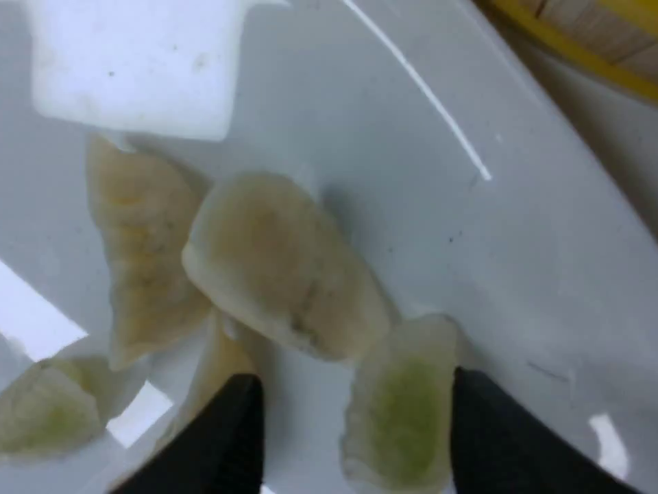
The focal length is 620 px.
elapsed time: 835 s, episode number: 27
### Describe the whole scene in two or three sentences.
Several dumpling-like pieces, some pale beige and some with green centres, lie on a smooth, shiny white surface. Dark gripper fingers reach in from the bottom edge, and a white object sits at the upper left. Part of a yellow-rimmed item shows in the top right corner.

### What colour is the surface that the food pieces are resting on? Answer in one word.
White

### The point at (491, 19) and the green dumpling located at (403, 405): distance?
9.0 centimetres

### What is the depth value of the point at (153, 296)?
15.3 centimetres

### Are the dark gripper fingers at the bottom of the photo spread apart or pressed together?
Spread apart

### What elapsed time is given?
835 s

